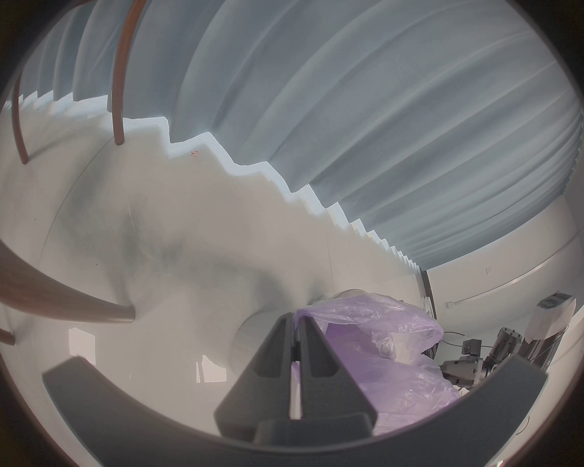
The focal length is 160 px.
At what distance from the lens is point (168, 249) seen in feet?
0.910

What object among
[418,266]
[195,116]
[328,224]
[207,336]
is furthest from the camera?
[418,266]

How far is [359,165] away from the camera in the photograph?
50.9 cm

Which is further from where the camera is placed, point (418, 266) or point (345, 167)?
point (418, 266)

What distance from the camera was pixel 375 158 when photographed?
469 mm

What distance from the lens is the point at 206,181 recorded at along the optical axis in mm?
389

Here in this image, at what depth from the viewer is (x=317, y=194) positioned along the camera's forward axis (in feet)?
2.110

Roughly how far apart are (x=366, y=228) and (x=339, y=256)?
357 mm

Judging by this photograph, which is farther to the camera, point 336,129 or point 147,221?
point 336,129

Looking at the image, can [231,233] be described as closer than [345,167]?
Yes

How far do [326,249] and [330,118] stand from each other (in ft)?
1.493

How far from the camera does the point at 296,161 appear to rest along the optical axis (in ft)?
1.611

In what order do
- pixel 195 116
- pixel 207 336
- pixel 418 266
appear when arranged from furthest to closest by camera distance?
pixel 418 266
pixel 195 116
pixel 207 336

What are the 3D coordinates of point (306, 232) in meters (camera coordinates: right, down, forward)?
(0.054, -0.005, 0.579)

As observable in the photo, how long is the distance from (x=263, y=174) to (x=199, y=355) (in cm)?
55.3

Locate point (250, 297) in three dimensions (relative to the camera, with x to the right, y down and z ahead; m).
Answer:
(-0.098, 0.151, 0.355)

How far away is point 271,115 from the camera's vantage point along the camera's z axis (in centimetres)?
36.9

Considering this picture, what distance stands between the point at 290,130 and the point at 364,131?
0.706 ft

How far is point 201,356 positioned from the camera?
0.779 feet

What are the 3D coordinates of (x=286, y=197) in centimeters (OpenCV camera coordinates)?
(-2.0, -13.2, 57.4)

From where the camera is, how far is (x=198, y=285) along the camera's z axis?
292mm

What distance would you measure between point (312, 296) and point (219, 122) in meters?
0.616

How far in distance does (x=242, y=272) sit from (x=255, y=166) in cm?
37.4
